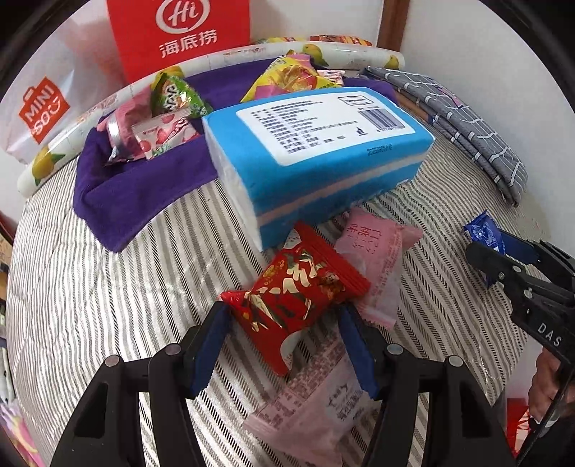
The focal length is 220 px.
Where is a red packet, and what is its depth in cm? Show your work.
Pixel: (306, 278)
Endpoints: (250, 337), (335, 251)
Span in the image = sqrt((335 - 250)^2 + (337 - 251)^2) = 121 px
True span ≈ 6.4 cm
Distance = focal length * true span / span in the image = 220 * 6.4 / 121 = 11.6 cm
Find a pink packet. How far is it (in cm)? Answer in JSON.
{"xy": [372, 242], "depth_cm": 12.1}
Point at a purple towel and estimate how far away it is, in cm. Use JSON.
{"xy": [118, 198], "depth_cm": 13.0}
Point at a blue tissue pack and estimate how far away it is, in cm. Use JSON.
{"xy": [304, 156], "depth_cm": 10.3}
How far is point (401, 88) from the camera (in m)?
0.25
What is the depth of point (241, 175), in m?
0.10
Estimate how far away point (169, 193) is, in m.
0.16
